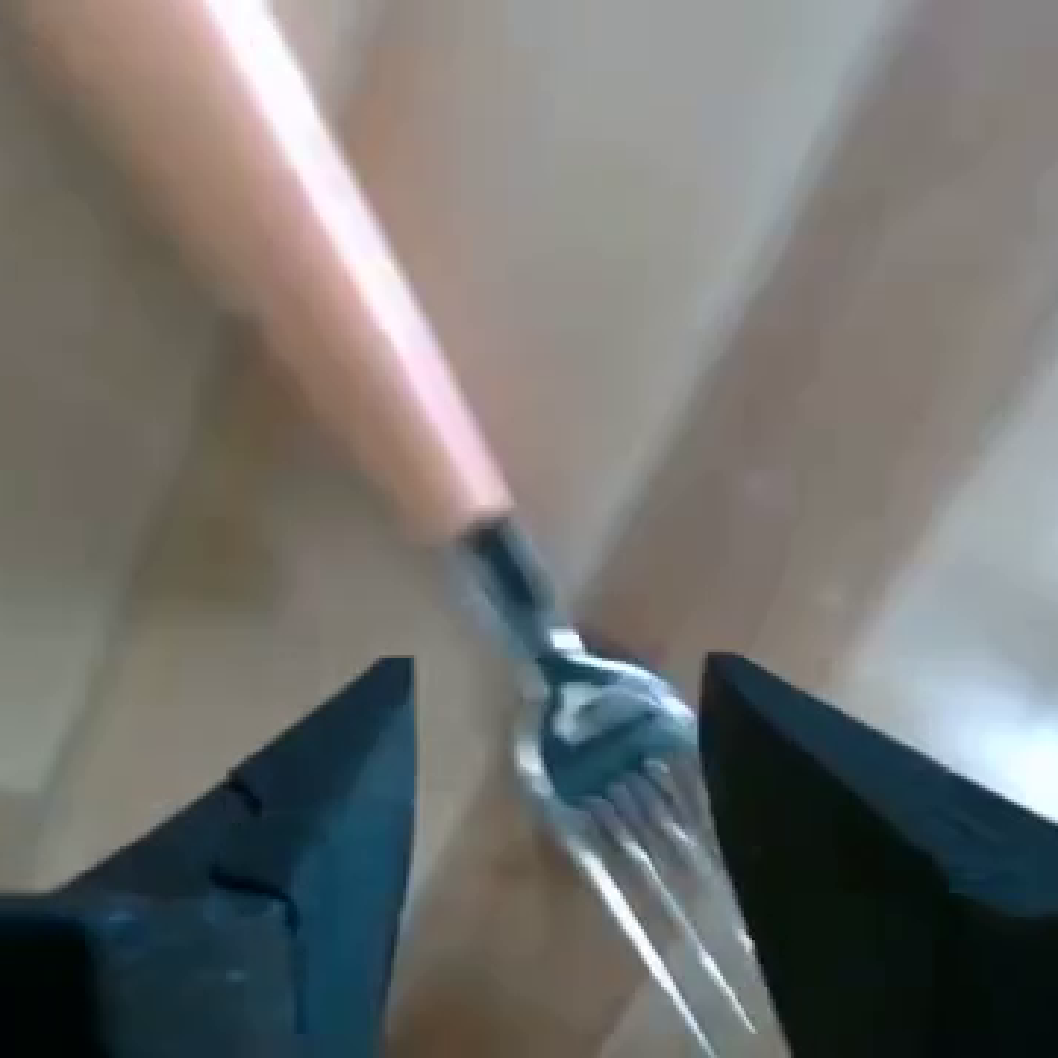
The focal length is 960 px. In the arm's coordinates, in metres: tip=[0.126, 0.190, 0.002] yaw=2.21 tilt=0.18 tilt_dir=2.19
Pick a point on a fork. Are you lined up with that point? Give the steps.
Fork: at (401, 383)
Spot straight below the gripper: (538, 632)
Offset right in the picture ~ -0.018 m
Offset up in the picture ~ 0.035 m
Picture right, in the arm's axes = (cos(yaw), sin(yaw)) = (cos(2.21), sin(2.21)) = (-0.597, 0.803)
Picture up, in the arm's axes = (-sin(yaw), cos(yaw)) = (-0.803, -0.597)
Move = offset right * picture right + offset up * picture up = -0.018 * (-0.597, 0.803) + 0.035 * (-0.803, -0.597) = (-0.017, -0.035) m
Target = tip + move = (0.126, 0.190) + (-0.017, -0.035) = (0.109, 0.155) m
Length of the move = sqrt((-0.017)**2 + (-0.035)**2) = 0.039 m
Lined up (within 0.02 m)? 0.039 >= 0.02, so no
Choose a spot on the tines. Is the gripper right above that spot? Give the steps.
Tines: at (615, 771)
Spot straight below the gripper: (538, 632)
Offset right in the picture ~ 0.012 m
Offset up in the picture ~ -0.024 m
Picture right, in the arm's axes = (cos(yaw), sin(yaw)) = (cos(2.21), sin(2.21)) = (-0.597, 0.803)
Picture up, in the arm's axes = (-sin(yaw), cos(yaw)) = (-0.803, -0.597)
Move = offset right * picture right + offset up * picture up = 0.012 * (-0.597, 0.803) + (-0.024) * (-0.803, -0.597) = (0.012, 0.024) m
Target = tip + move = (0.126, 0.190) + (0.012, 0.024) = (0.138, 0.214) m
Length of the move = sqrt(0.012**2 + 0.024**2) = 0.027 m
Lined up (within 0.02 m)? 0.027 >= 0.02, so no
